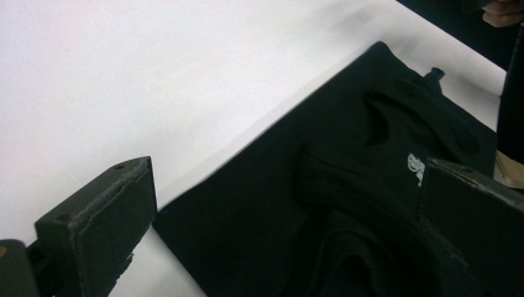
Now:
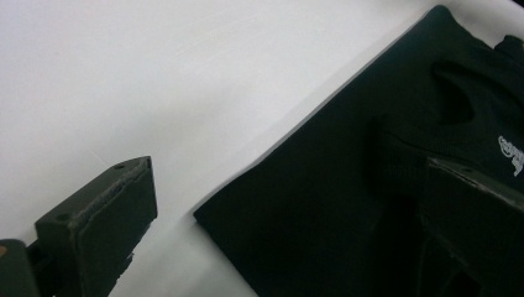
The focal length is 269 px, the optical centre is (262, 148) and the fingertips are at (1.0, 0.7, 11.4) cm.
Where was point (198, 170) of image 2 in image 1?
[159, 185]
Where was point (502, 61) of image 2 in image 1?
[419, 92]
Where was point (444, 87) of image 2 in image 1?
[373, 113]
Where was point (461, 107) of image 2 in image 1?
[384, 130]
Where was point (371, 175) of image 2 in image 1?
[296, 188]
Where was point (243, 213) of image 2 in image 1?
[191, 222]
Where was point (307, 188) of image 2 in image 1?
[244, 200]
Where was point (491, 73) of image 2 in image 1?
[407, 102]
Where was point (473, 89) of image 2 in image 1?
[393, 116]
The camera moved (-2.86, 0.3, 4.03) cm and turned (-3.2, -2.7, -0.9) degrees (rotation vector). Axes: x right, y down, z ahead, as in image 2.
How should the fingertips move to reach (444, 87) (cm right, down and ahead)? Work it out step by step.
In image 1: (373, 113)
Lens distortion: small
With the camera's turn undone = (373, 113) rotated by (3.2, 2.7, 0.9) degrees = (390, 99)
Shift in x = 390 − 444 = -54 px
Pixels from centre = 390 − 262 = 128 px
Depth = (focal length × move right − pixels from centre × move ahead) / shift = (269 × (-2.86) − 128 × 4.03) / (-54) = (-769.34 − 515.84) / (-54) = -1285.18 / (-54) = 23.8 cm
Right of the camera ≈ 16.3 cm
Down from the camera ≈ -5.5 cm
From the fingertips = (right, down, depth) − fingertips = (16.3, -5.5, 23.8) − (1.0, 0.7, 11.4) = (15.3, -6.2, 12.4) cm
Between the fingers? no
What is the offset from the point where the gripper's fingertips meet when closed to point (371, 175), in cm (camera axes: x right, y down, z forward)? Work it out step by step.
In image 1: (296, 188)
Lens distortion: small
With the camera's turn undone = (296, 188) rotated by (3.2, 2.7, 0.9) degrees = (308, 174)
Shift in x = 308 − 371 = -63 px
Pixels from centre = 308 − 262 = 46 px
Depth = (focal length × move right − pixels from centre × move ahead) / shift = (269 × (-2.86) − 46 × 4.03) / (-63) = (-769.34 − 185.38) / (-63) = -954.72 / (-63) = 15.2 cm
Right of the camera = (x − centre x) × depth / focal length = (371 − 262) × 15.2 / 269 = 6.2 cm
Down from the camera = (y − centre y) × depth / focal length = (175 − 148) × 15.2 / 269 = 1.5 cm
From the fingertips = (right, down, depth) − fingertips = (6.2, 1.5, 15.2) − (1.0, 0.7, 11.4) = (5.2, 0.8, 3.8) cm
Between the fingers? no
